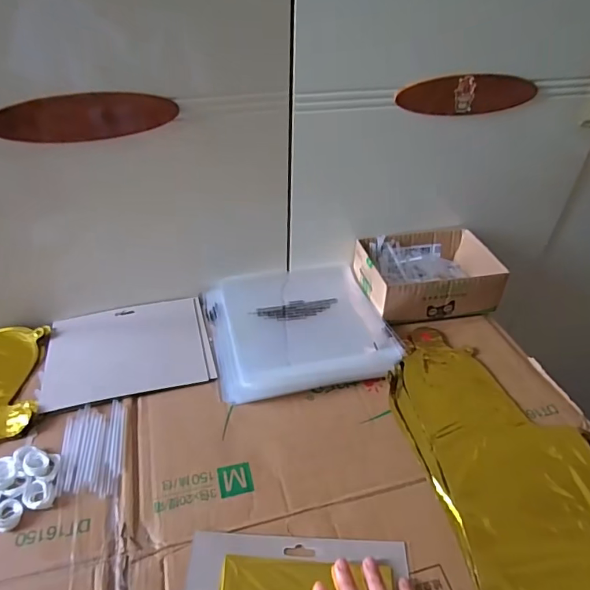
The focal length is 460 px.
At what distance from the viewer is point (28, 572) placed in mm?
401

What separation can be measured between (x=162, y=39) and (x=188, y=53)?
2.61 inches

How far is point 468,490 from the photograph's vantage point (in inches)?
18.25

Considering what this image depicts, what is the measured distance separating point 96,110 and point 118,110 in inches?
0.87

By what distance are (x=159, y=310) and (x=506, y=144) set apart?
1.849 feet

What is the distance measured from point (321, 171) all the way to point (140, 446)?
0.454 meters

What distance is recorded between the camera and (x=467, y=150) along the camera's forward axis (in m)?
0.686

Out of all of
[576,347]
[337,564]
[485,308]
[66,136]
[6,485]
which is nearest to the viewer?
[337,564]

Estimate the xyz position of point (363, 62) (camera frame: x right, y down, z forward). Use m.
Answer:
(0.107, -0.363, 0.722)

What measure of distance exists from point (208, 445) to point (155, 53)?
1.009 m

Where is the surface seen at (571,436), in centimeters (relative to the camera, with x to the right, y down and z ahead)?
(30.5, 15.7, 51.3)

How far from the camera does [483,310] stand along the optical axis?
666 millimetres

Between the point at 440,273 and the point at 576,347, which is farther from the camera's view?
the point at 576,347

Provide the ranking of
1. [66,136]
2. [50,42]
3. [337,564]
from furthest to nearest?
[50,42]
[66,136]
[337,564]

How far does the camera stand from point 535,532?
0.439 meters

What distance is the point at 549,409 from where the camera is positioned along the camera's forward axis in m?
0.550

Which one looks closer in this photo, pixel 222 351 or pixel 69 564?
pixel 69 564

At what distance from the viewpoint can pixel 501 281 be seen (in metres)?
0.641

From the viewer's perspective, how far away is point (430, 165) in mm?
697

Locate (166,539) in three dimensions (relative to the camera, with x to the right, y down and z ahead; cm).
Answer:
(-11.9, 22.5, 42.4)

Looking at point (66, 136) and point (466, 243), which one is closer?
point (66, 136)

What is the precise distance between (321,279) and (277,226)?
0.362ft

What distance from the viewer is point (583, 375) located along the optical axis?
4.593ft
